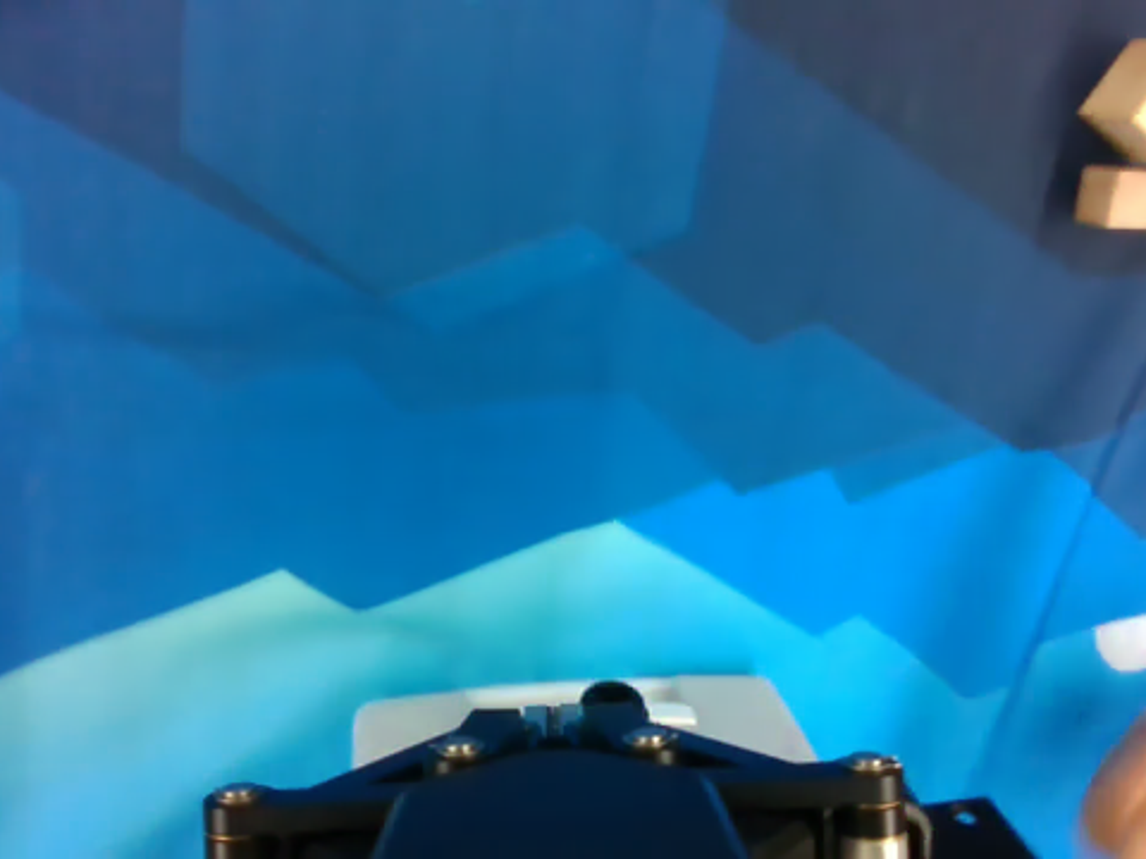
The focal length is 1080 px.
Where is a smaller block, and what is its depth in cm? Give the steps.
Location: (1120, 199)
Edges: (1122, 226), (1125, 167)
Size in pixels = √((1125 - 1122)² + (226 - 167)²) = 59 px
True size ≈ 2.0 cm
Depth = focal length · true size / size in pixels = 1080 · 2.0 / 59 = 36.6 cm
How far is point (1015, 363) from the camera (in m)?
0.413
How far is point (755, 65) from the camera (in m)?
0.360
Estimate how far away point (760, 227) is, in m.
0.380
